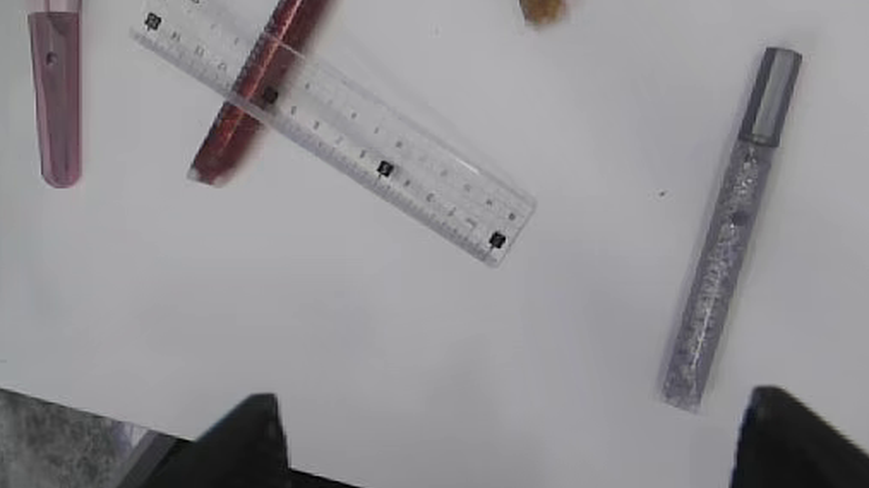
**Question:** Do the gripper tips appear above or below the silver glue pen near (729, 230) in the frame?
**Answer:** The gripper tips appear below the silver glue pen near (729, 230) in the frame.

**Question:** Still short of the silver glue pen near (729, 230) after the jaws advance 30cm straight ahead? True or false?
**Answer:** false

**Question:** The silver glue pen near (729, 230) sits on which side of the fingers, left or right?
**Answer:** Right, I think.

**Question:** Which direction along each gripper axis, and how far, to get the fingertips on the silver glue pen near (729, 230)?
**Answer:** You'd move 7.9cm right, 4.4cm down and 16.3cm forward.

